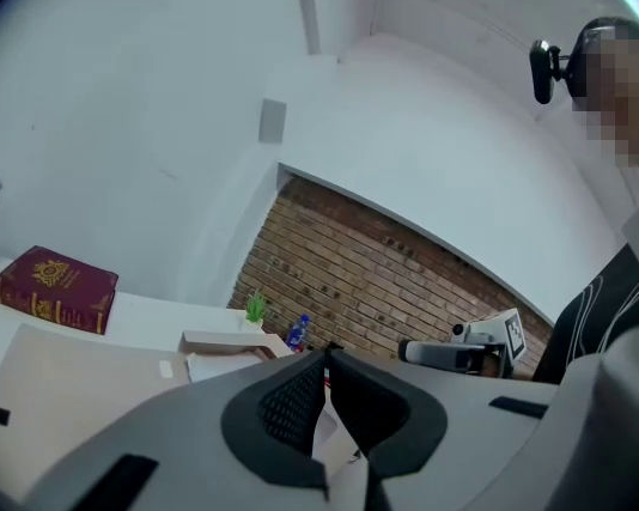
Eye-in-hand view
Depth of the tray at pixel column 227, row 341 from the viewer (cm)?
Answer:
~31.3 cm
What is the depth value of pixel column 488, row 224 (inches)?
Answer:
~30.6 in
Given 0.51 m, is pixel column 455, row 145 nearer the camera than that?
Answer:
no
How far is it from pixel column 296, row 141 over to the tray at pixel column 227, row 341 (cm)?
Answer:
~99.7 cm
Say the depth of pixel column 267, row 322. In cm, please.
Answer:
~99.7 cm
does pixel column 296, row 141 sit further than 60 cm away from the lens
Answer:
yes
